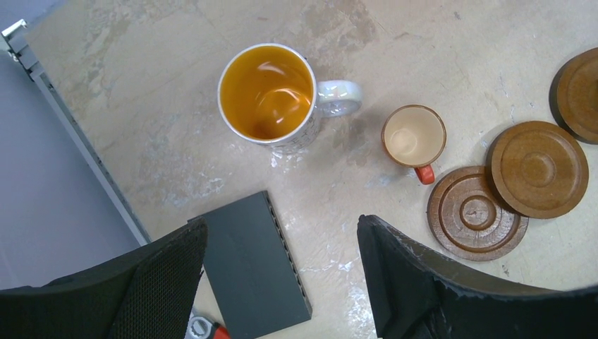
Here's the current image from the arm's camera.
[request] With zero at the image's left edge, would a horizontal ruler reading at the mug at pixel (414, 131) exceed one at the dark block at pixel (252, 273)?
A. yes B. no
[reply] A
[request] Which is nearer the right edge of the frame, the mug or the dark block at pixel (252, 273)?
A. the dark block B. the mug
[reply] B
